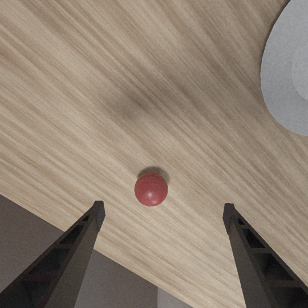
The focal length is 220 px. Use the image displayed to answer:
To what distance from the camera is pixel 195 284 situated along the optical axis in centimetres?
40.1

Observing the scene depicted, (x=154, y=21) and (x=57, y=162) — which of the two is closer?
(x=154, y=21)

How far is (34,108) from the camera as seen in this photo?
259 mm

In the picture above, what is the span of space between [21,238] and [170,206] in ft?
1.778

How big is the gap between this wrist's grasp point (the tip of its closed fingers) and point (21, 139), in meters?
0.224

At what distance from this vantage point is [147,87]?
24.3 cm

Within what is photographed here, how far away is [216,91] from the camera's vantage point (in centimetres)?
24.2

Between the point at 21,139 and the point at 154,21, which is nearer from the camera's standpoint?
the point at 154,21

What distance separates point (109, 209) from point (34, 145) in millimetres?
130

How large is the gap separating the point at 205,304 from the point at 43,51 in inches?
19.66

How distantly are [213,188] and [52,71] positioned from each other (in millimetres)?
242

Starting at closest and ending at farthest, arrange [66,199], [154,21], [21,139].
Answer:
[154,21], [21,139], [66,199]

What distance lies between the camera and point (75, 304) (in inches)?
24.78

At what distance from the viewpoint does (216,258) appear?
36.8cm

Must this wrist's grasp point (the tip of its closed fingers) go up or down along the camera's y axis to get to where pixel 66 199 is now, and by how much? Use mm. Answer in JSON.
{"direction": "down", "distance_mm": 29}

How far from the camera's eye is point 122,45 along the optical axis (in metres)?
0.225

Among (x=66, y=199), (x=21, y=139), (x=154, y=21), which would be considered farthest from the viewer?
(x=66, y=199)

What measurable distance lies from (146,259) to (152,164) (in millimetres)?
185

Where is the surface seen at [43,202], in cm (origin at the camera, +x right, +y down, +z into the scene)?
(-15.7, 6.9, 32.3)

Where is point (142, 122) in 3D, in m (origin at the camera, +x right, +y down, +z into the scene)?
(-0.013, -0.037, 0.262)

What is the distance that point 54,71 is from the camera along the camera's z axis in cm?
24.0

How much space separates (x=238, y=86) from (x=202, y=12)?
8.1cm

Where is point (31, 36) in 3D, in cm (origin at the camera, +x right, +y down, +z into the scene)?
(-12.1, -11.7, 22.6)

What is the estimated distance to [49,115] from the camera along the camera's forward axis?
263 millimetres

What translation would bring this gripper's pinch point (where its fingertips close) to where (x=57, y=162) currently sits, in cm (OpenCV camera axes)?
(-13.0, -2.5, 15.2)
